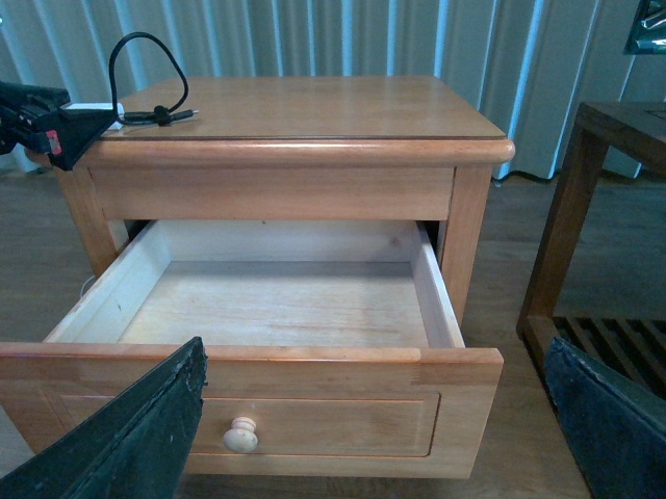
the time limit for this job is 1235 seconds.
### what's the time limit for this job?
1235 seconds

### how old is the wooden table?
i can't tell its age from a photo.

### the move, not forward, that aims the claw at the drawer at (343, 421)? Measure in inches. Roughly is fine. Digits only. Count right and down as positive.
(0, 8)

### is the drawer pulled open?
yes, it's pulled out and you can see inside it.

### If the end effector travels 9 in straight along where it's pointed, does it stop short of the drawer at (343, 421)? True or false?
false

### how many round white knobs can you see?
just one

